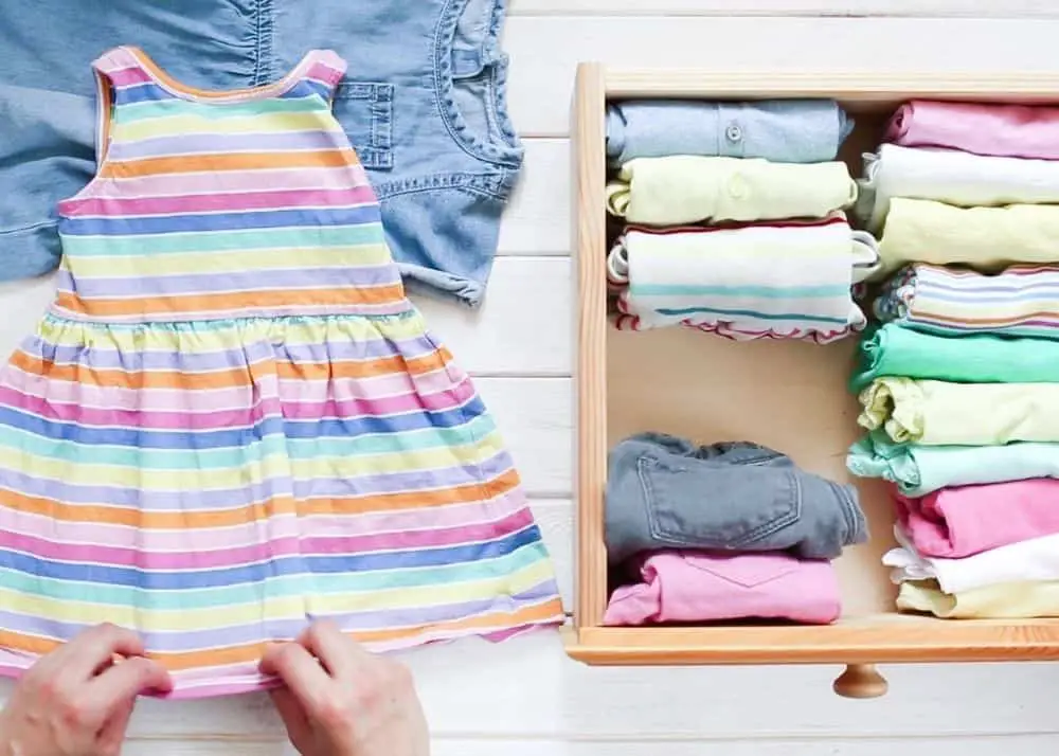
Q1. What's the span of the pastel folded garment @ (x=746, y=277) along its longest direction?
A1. 0.18m.

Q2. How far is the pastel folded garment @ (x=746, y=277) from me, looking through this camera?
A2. 1.22m.

